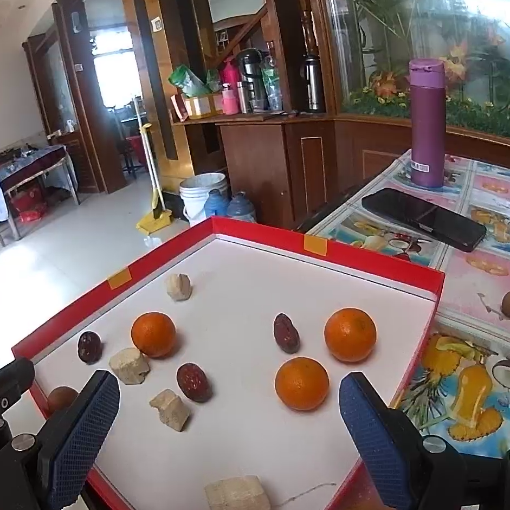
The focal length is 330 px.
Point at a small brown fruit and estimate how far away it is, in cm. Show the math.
Location: (193, 382)
Edge pixels: (182, 364), (205, 402)
Size in pixels = √((205 - 182)² + (402 - 364)²) = 44 px
True size ≈ 2.7 cm
Distance = focal length × true size / size in pixels = 330 × 2.7 / 44 = 20.3 cm
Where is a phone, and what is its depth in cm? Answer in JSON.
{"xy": [461, 233], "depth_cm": 32.2}
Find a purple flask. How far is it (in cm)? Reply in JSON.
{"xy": [425, 71], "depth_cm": 36.5}
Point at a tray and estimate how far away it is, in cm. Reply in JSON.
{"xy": [247, 272], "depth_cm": 31.6}
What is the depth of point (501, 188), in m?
0.425
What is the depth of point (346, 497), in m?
0.141
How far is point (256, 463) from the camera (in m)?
0.161
